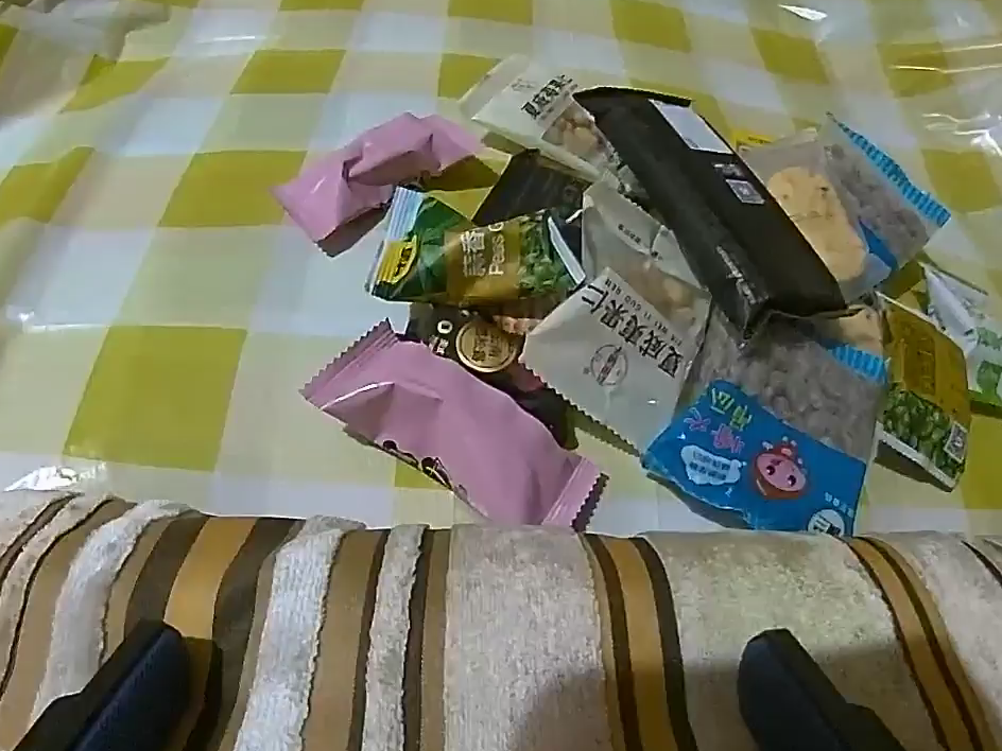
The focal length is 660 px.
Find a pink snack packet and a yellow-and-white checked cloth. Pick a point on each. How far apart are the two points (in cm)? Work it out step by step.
Pink snack packet: pixel (401, 397), depth ≈ 18.4 cm
Yellow-and-white checked cloth: pixel (83, 42), depth ≈ 30.5 cm
Difference in the image plane ≈ 32.9 cm
Depth difference = 30.5 − 18.4 = 12.1 cm
Straight-line distance = √(difference in the image plane² + depth difference²) = √(32.9² + 12.1²) = 35.1 cm
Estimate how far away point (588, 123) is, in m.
0.269
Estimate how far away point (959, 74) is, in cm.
32.6
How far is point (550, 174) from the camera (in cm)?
25.8
